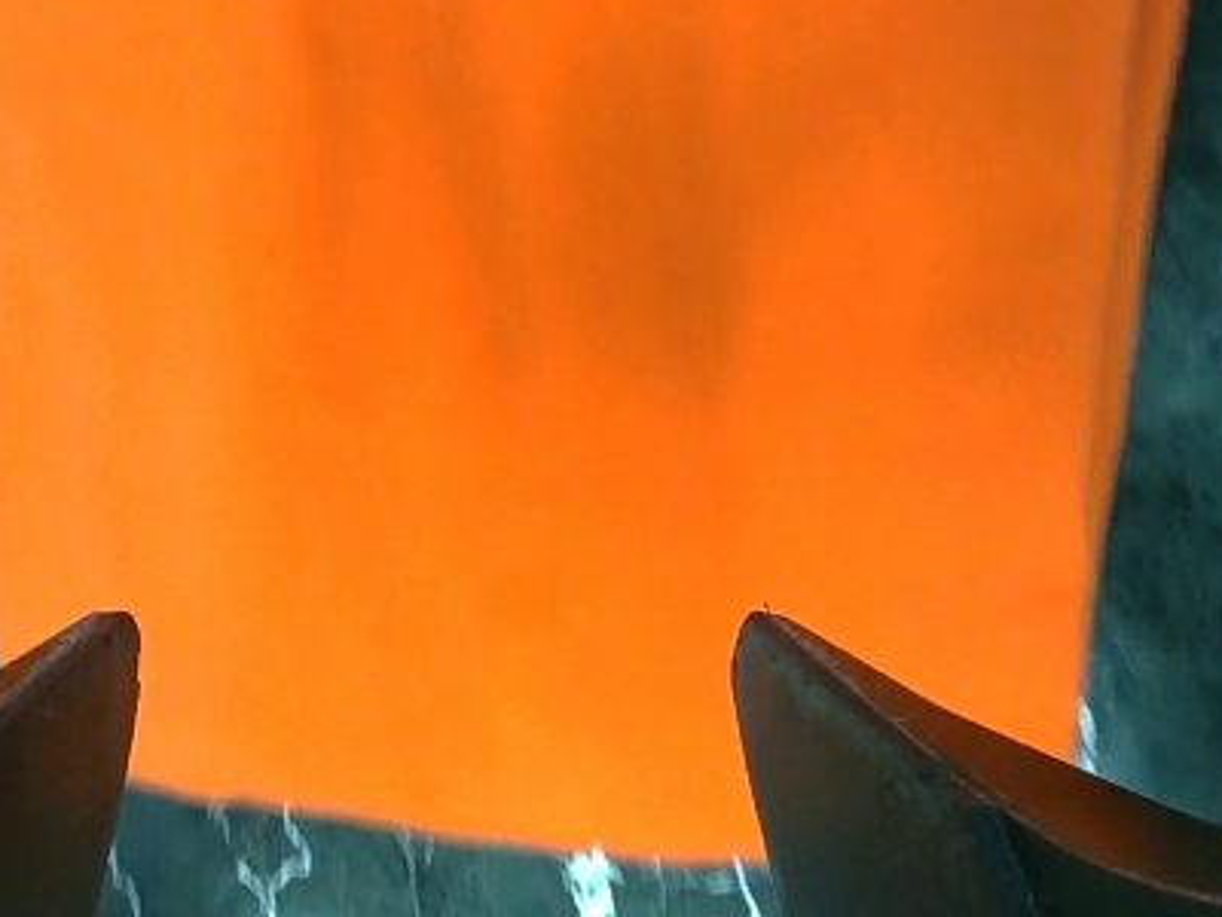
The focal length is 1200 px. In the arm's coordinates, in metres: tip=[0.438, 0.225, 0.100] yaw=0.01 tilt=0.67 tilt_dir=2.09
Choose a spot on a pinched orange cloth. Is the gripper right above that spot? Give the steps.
Pinched orange cloth: pixel (517, 215)
Spot straight below the gripper: (566, 506)
Gap right in the picture: about -0.009 m
Gap up in the picture: about 0.048 m
Picture right, in the arm's axes = (cos(yaw), sin(yaw)) = (cos(0.01), sin(0.01)) = (1.000, 0.010)
Picture up, in the arm's axes = (-sin(yaw), cos(yaw)) = (-0.010, 1.000)
Move = gap right * picture right + gap up * picture up = -0.009 * (1.000, 0.010) + 0.048 * (-0.010, 1.000) = (-0.009, 0.048) m
Target = tip + move = (0.438, 0.225) + (-0.009, 0.048) = (0.429, 0.273) m
Distance to move = sqrt((-0.009)^2 + 0.048^2) = 0.049 m
Lined up (within 0.02 m)? 0.049 >= 0.02, so no
